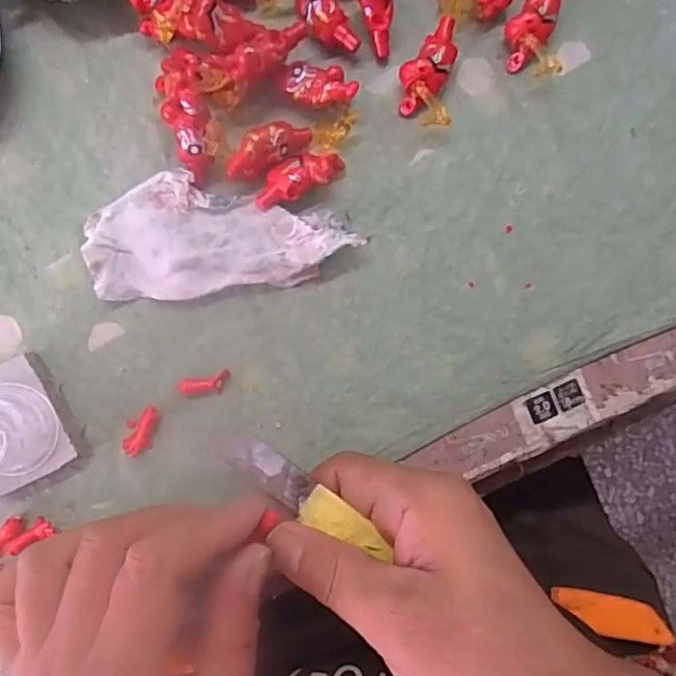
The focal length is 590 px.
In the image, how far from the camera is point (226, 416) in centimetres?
26.3

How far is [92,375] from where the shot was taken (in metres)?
0.256

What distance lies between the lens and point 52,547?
20.4 centimetres

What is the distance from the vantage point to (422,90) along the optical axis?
0.864 ft

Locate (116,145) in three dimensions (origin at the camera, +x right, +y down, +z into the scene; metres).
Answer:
(-0.097, -0.083, 0.261)

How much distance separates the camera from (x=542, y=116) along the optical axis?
282 mm

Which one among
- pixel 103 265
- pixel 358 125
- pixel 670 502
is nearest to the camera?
pixel 103 265

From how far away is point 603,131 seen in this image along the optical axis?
28.6cm

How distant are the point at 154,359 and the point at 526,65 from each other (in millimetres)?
214

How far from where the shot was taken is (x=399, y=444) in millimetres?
270

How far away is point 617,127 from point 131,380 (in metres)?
0.254

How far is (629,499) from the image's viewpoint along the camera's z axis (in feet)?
3.495

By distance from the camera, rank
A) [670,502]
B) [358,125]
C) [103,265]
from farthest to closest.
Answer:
[670,502] > [358,125] > [103,265]

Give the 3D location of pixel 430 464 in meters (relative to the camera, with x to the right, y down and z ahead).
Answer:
(0.044, 0.060, 0.274)

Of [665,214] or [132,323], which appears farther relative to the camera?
[665,214]

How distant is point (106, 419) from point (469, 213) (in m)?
0.190

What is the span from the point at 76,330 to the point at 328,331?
11.1 centimetres

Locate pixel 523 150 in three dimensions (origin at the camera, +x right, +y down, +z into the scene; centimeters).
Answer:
(8.6, -8.6, 28.1)

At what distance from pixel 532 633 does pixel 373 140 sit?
211 mm

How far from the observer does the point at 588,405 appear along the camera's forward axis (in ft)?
0.925

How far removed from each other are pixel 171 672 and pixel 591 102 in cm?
29.9

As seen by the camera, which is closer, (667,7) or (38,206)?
(38,206)

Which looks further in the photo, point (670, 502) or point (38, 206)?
point (670, 502)
